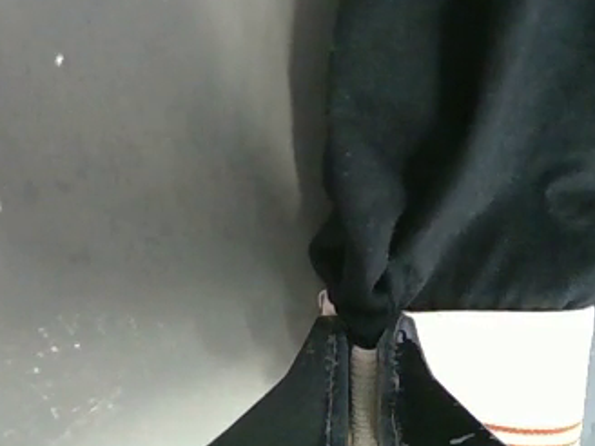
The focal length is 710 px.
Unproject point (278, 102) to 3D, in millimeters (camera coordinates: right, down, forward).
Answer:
(-3, -20, 120)

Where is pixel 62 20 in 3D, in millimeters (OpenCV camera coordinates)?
(-30, -26, 96)

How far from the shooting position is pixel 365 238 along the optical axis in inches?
5.18

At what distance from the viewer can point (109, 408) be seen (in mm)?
136

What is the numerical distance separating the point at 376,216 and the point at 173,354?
47 mm

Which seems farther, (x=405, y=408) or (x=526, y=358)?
(x=526, y=358)

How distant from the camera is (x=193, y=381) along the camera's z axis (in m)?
0.144

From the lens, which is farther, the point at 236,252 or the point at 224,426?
the point at 224,426

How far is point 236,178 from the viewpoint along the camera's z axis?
0.124 metres

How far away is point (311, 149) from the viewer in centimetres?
12.9

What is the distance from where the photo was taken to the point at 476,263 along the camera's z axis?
0.478 ft

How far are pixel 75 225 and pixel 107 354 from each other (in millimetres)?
28

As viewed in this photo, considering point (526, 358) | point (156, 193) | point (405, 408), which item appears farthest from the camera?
point (526, 358)

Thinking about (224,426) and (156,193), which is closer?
(156,193)

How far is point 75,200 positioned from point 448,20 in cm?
7.0

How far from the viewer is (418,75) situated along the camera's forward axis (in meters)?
0.128

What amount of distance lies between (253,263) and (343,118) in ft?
0.108

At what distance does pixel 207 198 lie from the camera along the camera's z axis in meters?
0.123

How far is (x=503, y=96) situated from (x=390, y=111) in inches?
0.87

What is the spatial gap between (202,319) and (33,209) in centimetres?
4.1

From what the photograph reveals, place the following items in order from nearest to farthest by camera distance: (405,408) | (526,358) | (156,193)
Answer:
(405,408) → (156,193) → (526,358)

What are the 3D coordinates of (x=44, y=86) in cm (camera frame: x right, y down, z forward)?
(-3.4, -1.8, 9.9)

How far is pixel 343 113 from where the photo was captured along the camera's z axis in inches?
4.94
